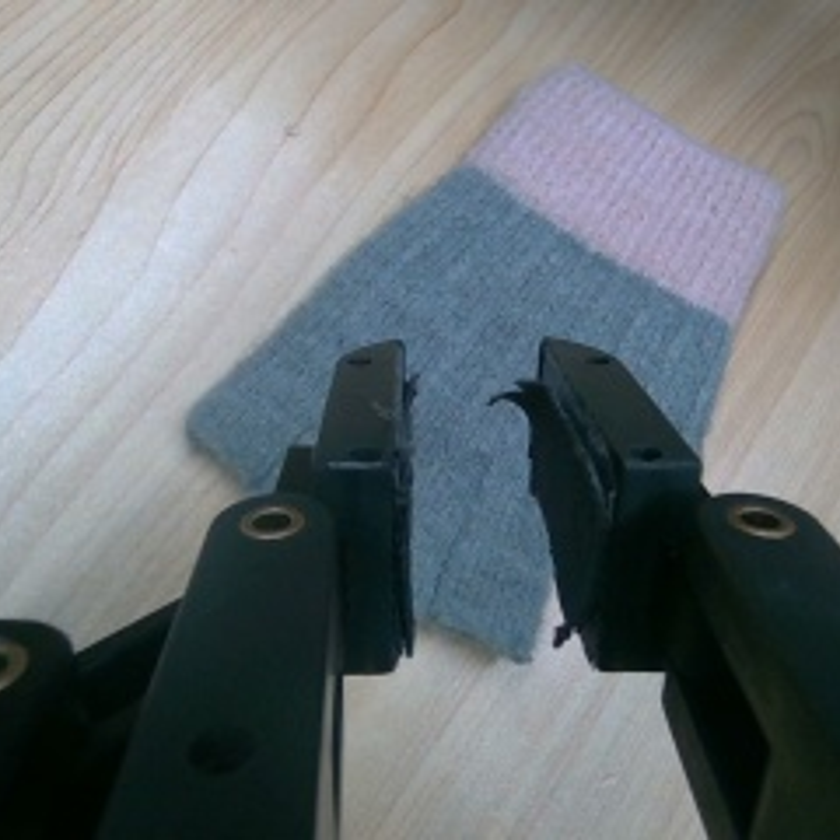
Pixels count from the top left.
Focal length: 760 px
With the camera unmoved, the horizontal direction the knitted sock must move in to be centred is left.
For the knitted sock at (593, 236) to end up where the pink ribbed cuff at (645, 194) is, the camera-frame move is 18mm right, 15mm up and 11mm forward.
